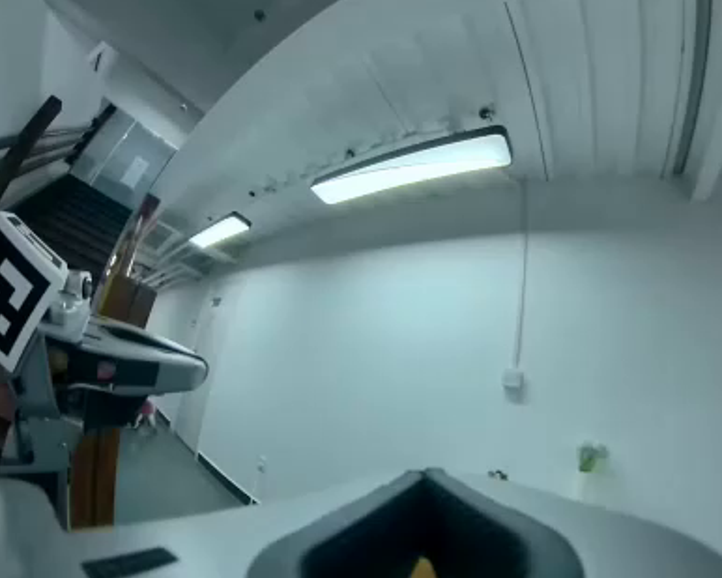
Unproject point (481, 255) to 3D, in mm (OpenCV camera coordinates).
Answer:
(710, -217, 1591)

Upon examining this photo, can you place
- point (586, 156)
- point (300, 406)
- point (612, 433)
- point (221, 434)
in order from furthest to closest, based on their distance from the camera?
point (221, 434) > point (300, 406) > point (586, 156) > point (612, 433)

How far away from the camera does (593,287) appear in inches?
43.19

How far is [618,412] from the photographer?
804mm

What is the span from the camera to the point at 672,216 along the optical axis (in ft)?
3.079

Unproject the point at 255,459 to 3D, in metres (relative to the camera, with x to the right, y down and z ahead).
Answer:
(-0.928, 1.351, 2.091)

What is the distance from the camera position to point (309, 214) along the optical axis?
280.6 cm

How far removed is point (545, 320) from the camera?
1.191 meters

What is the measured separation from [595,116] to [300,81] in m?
1.597

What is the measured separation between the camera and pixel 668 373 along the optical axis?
720 mm

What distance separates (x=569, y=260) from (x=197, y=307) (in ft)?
15.343

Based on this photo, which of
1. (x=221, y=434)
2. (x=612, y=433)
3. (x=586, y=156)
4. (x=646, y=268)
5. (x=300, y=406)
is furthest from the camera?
(x=221, y=434)

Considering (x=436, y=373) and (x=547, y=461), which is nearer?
(x=547, y=461)

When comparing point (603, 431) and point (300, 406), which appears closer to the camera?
point (603, 431)

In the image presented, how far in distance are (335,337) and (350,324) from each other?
15.3 centimetres

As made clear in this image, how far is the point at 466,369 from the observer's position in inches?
53.00

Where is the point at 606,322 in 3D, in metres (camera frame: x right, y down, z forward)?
(1.125, 0.127, 0.990)

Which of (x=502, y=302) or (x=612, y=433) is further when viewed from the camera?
(x=502, y=302)

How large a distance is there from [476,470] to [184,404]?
3.681 m

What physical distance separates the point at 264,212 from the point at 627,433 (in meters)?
3.337

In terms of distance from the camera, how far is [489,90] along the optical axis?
1.205 meters

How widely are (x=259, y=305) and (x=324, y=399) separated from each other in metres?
1.459

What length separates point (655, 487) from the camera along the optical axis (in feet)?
1.850
